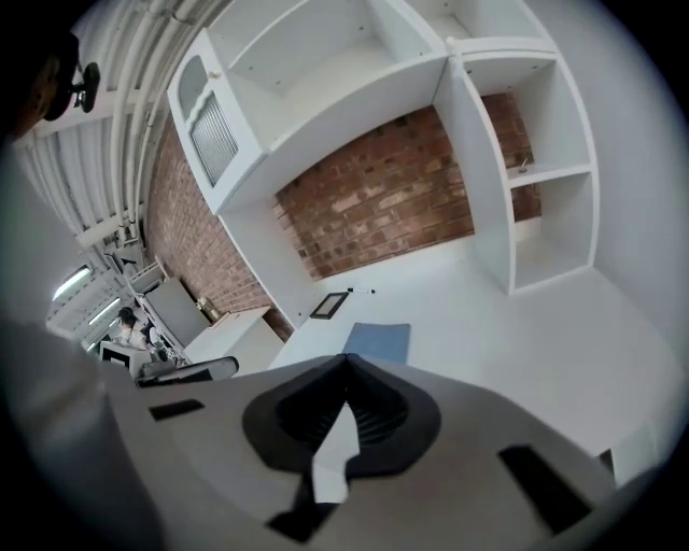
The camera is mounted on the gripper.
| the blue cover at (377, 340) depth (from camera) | 39.6 centimetres |
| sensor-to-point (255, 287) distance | 112.9 centimetres |
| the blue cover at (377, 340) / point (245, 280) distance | 113.0 centimetres |
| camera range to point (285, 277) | 64.7 centimetres |
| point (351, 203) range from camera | 62.1 centimetres |
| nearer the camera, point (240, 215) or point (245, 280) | point (240, 215) |
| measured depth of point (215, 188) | 37.6 centimetres |
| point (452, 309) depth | 37.2 centimetres |
